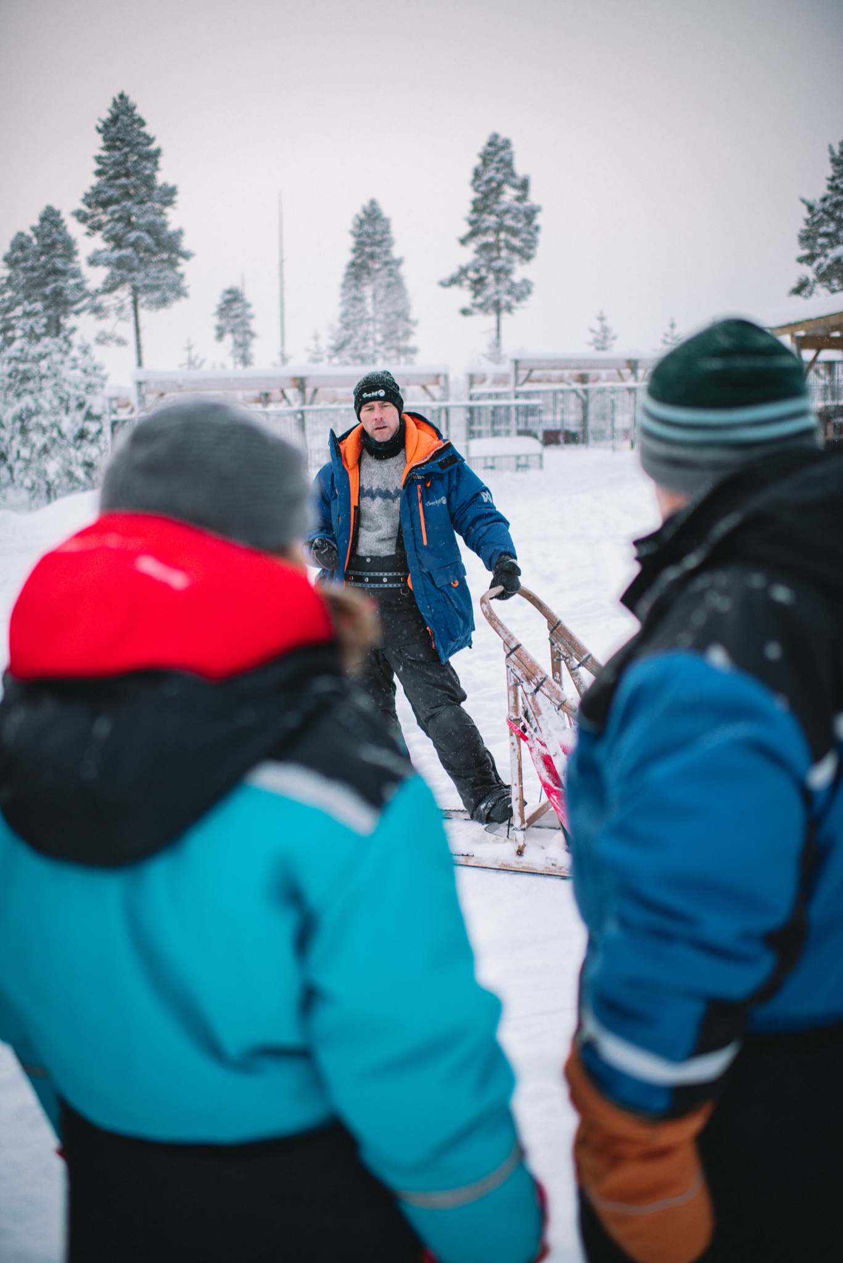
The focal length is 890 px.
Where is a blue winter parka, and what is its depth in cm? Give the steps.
Position in the image: (421, 524)
Opposite edges: (348, 431), (472, 630)
Size in the image = sqrt((472 - 348)^2 + (630 - 431)^2) = 234 px
True size: about 82.9 cm
Depth = focal length * true size / size in the image = 890 * 82.9 / 234 = 315.3 cm
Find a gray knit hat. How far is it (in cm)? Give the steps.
Position in the image: (211, 475)
Opposite edges: (115, 452), (304, 501)
Size in the image = sqrt((304 - 115)^2 + (501 - 452)^2) = 195 px
True size: about 25.9 cm
Depth = focal length * true size / size in the image = 890 * 25.9 / 195 = 118.2 cm
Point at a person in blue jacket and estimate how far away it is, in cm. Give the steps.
Position in the image: (415, 568)
Opposite edges: (369, 375), (475, 819)
Size in the image = sqrt((475 - 369)^2 + (819 - 375)^2) = 456 px
True size: about 162.9 cm
Depth = focal length * true size / size in the image = 890 * 162.9 / 456 = 317.9 cm
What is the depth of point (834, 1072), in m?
1.221
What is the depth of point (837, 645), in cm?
114.8
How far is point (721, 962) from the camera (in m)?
1.136
